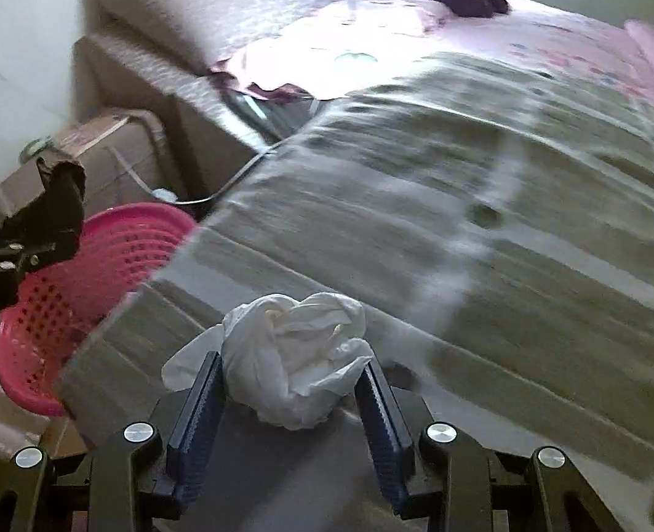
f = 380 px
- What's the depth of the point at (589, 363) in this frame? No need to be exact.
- Maybe 12 centimeters.
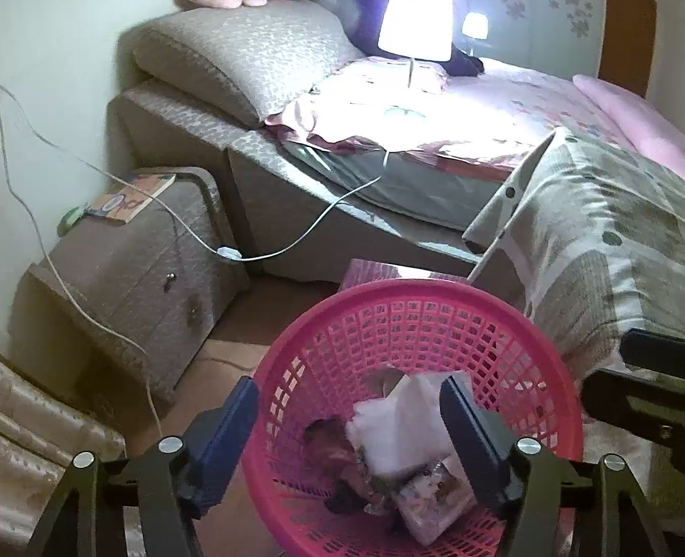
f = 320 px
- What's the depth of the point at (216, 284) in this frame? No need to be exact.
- Maybe 84 centimeters.
